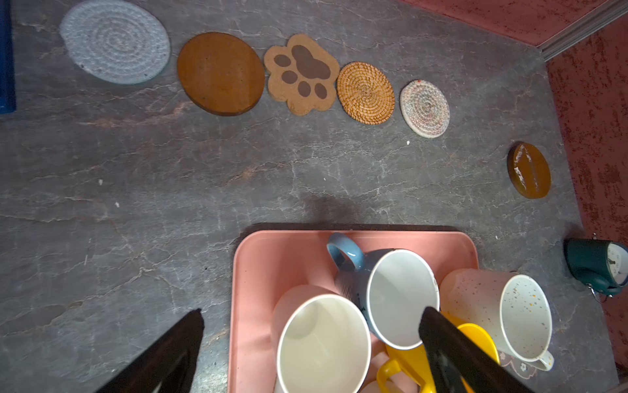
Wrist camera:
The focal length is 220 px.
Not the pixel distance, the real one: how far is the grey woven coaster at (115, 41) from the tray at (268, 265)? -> 31.4 centimetres
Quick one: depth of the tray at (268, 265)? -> 27.6 centimetres
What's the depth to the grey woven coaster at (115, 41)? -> 26.7 centimetres
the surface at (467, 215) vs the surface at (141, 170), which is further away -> the surface at (467, 215)
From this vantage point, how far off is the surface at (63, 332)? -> 21.3 centimetres
